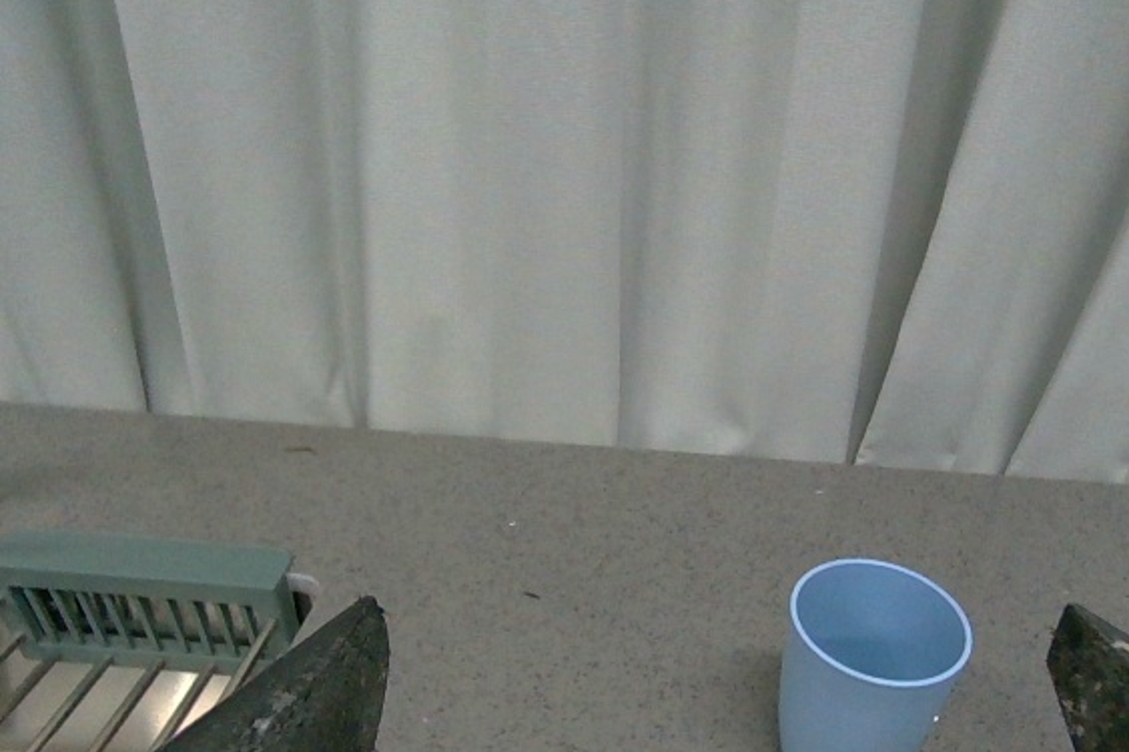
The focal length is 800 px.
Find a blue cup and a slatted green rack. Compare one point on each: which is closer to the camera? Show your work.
Blue cup: pixel (867, 680), depth ≈ 32.2 cm
Slatted green rack: pixel (141, 600), depth ≈ 48.7 cm
Depths: 32.2 < 48.7
Closer to the camera: blue cup
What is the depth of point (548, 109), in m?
0.519
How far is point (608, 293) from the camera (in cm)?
58.5
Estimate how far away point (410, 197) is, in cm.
55.9
